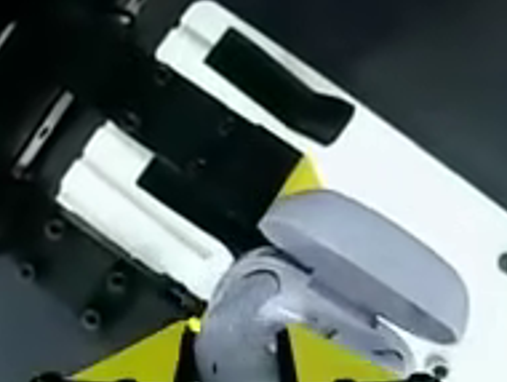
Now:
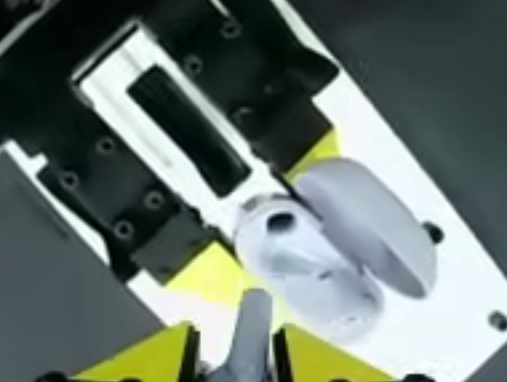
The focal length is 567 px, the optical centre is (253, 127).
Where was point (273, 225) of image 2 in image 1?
[256, 288]
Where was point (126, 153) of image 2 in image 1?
[78, 235]
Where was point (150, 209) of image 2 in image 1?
[115, 292]
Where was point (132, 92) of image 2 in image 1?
[142, 184]
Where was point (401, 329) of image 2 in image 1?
[502, 378]
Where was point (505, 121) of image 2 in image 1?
out of view
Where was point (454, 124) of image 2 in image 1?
out of view
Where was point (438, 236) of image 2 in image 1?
out of view
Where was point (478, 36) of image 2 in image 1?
out of view
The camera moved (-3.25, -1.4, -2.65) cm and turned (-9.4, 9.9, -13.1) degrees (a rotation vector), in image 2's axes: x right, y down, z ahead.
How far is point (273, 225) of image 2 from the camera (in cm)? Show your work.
Match in image 1: (256, 288)
Lens distortion: small
Corrected for the turn = (256, 288) rotated by (9.4, -9.9, 13.1) degrees = (133, 179)
Shift in x = 133 - 273 = -140 px
Pixels from centre = 133 - 253 = -120 px
Depth = (focal length · move right - pixels from centre · move ahead) / shift = (567 · (-3.25) - (-120) · (-2.65)) / (-140) = (-1842.75 - 318) / (-140) = -2160.75 / (-140) = 15.4 cm
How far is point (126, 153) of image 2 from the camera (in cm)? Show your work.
Match in image 1: (78, 235)
Lens distortion: too large to triangulate
Depth by eye ≈ 15.2 cm
